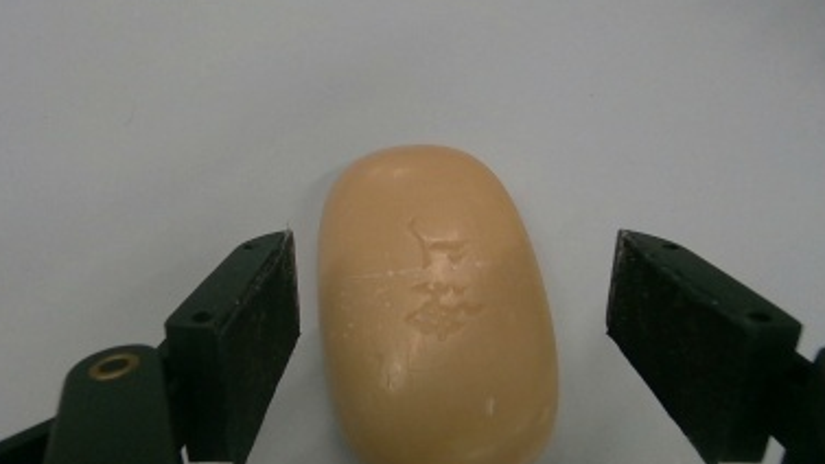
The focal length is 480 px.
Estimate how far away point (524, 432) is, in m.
0.106
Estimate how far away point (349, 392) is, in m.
0.110
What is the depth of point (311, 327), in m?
0.135
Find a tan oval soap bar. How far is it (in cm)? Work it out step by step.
Pixel: (436, 316)
Edge pixels: (325, 336), (546, 305)
Apparent size = √((546 - 325)² + (336 - 305)²) = 223 px
Actual size ≈ 5.5 cm
Distance = focal length · actual size / apparent size = 480 · 5.5 / 223 = 11.8 cm
